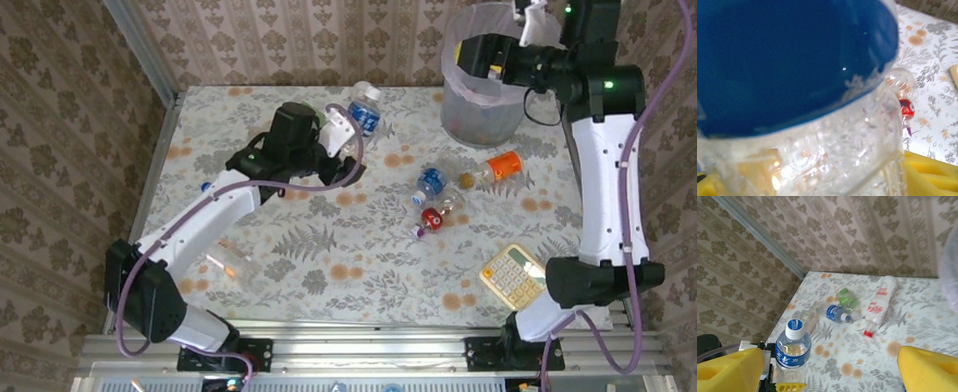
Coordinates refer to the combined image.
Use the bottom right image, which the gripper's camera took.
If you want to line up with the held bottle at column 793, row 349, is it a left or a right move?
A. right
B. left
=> B
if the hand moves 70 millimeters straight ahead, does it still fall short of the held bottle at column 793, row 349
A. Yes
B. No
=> A
